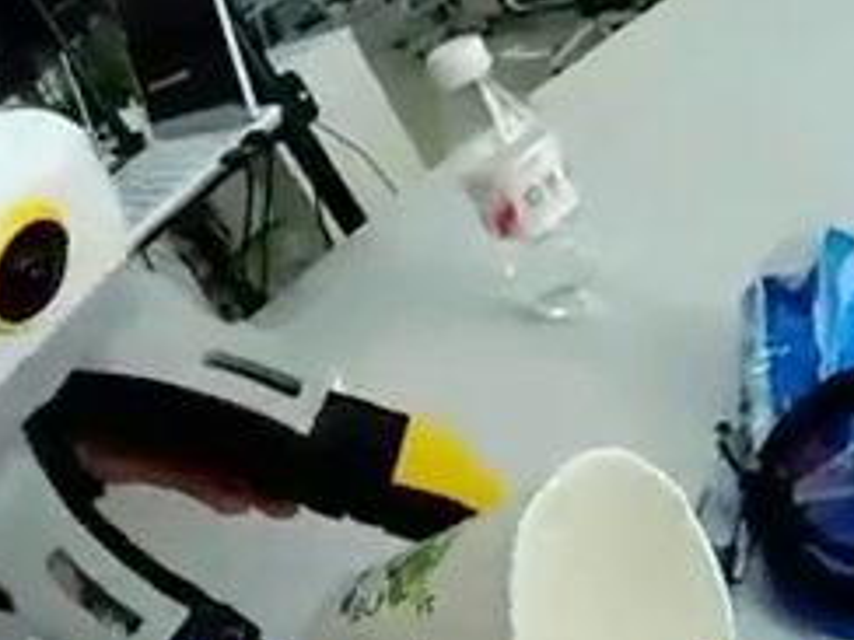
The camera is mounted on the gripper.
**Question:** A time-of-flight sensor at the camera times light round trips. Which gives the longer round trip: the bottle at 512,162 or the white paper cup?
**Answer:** the bottle

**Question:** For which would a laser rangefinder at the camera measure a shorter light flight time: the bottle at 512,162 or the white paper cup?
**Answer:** the white paper cup

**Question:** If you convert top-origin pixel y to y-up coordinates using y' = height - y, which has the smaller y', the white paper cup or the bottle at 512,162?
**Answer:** the white paper cup

